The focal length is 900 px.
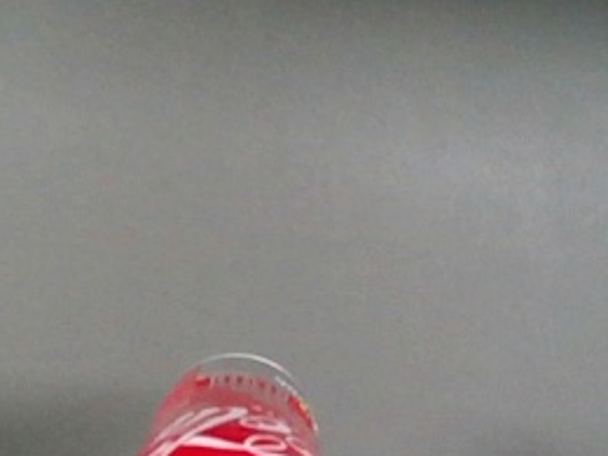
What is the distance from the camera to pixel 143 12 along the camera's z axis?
0.53m

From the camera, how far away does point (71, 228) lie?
52.2 centimetres

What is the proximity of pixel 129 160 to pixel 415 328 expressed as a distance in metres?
0.19

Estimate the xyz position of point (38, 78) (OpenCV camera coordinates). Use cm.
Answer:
(-15.1, -8.4, 52.0)

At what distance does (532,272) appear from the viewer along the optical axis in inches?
21.46

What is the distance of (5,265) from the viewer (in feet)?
1.70

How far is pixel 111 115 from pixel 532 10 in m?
0.25

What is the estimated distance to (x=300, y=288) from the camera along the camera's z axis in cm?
53.4

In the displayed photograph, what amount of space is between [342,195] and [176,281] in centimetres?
10.9

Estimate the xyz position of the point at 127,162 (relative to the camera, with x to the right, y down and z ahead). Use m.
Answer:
(-0.102, -0.037, 0.525)

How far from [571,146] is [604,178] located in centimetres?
2.8

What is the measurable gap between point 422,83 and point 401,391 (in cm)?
18.1

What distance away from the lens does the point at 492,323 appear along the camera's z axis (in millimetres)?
543

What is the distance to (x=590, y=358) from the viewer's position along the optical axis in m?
0.55

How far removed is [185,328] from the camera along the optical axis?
1.733 feet

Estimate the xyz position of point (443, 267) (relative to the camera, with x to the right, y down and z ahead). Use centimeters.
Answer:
(8.2, 2.5, 54.1)

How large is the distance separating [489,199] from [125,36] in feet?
0.76

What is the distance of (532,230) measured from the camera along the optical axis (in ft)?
1.79
